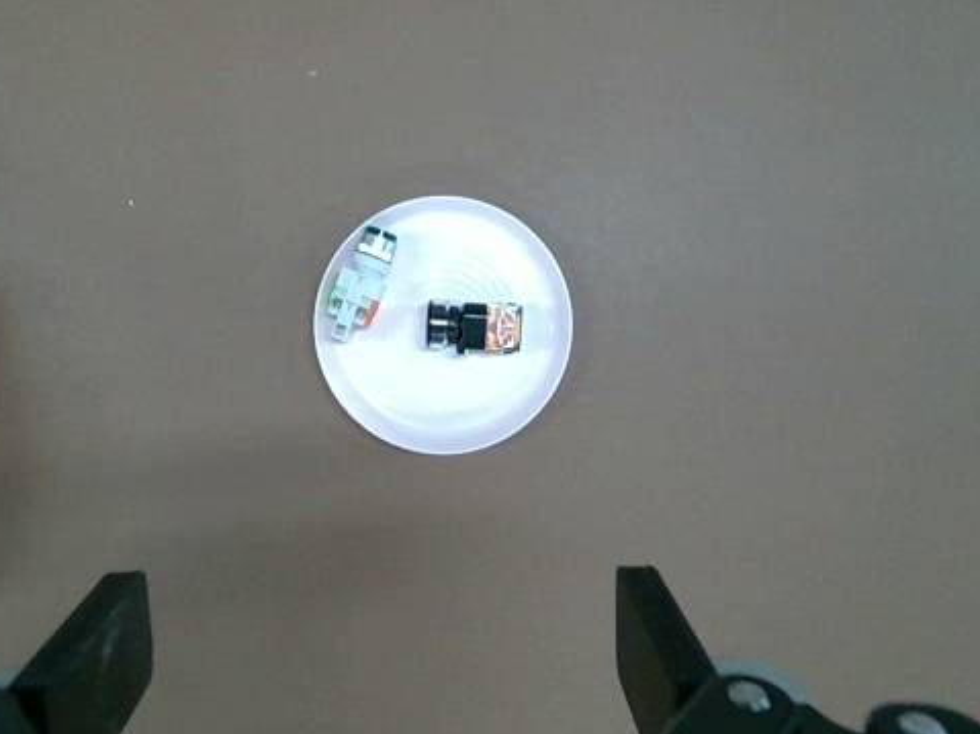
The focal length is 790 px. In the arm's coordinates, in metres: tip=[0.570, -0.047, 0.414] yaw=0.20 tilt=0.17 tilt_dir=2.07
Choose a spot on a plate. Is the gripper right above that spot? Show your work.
Plate: pixel (440, 403)
Spot straight below the gripper: (444, 405)
Error right in the image ≈ -0.003 m
Error up in the image ≈ 0.001 m
Image right, in the arm's axes = (cos(yaw), sin(yaw)) = (cos(0.20), sin(0.20)) = (0.980, 0.199)
Image up, in the arm's axes = (-sin(yaw), cos(yaw)) = (-0.199, 0.980)
Move = error right * image right + error up * image up = -0.003 * (0.980, 0.199) + 0.001 * (-0.199, 0.980) = (-0.003, 0.000) m
Goal = tip + move = (0.570, -0.047) + (-0.003, 0.000) = (0.567, -0.047) m
Distance to move = sqrt((-0.003)^2 + 0.000^2) = 0.003 m
Lined up (within 0.02 m)? 0.003 < 0.02, so yes
